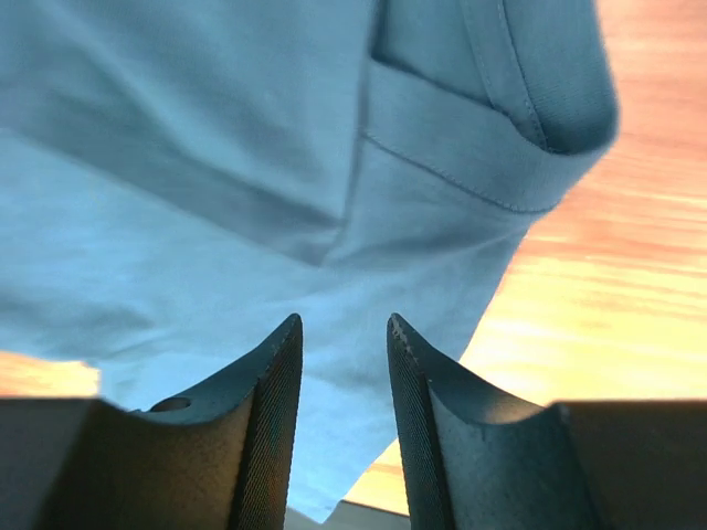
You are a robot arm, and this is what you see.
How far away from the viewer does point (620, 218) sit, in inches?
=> 5.6 inches.
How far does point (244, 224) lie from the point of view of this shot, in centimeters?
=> 18.4 centimeters.
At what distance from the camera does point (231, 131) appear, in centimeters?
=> 15.8 centimeters.
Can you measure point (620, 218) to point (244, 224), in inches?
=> 5.6 inches.
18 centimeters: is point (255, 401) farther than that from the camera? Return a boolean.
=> False
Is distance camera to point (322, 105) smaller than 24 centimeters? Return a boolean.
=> True
